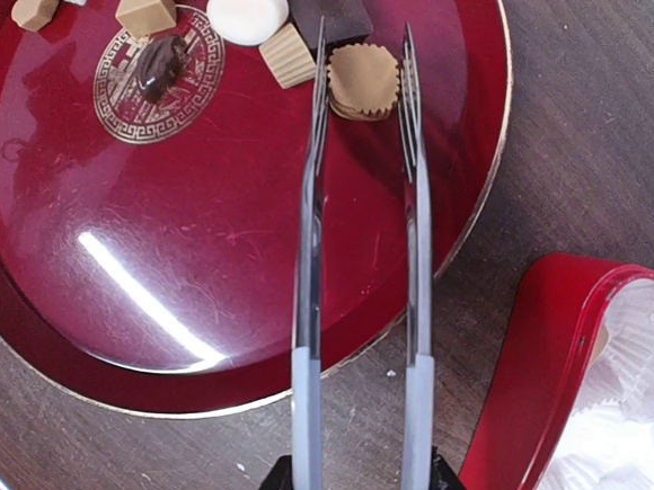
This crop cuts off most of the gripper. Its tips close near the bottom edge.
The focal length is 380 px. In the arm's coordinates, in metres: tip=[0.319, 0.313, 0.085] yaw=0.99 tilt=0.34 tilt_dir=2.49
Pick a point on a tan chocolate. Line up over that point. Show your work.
Tan chocolate: pixel (142, 17)
Where the gripper would land: (356, 379)
Offset right in the image ≈ -0.090 m
Offset up in the image ≈ 0.163 m
Image right, in the arm's axes = (cos(yaw), sin(yaw)) = (cos(0.99), sin(0.99)) = (0.549, 0.836)
Image up, in the arm's axes = (-sin(yaw), cos(yaw)) = (-0.836, 0.549)
Move = offset right × image right + offset up × image up = -0.090 × (0.549, 0.836) + 0.163 × (-0.836, 0.549) = (-0.186, 0.014) m
Target = tip + move = (0.319, 0.313) + (-0.186, 0.014) = (0.133, 0.327) m
Distance to move = √((-0.186)² + 0.014²) = 0.187 m
Lined up to begin with (within 0.02 m)? 0.187 ≥ 0.02, so no
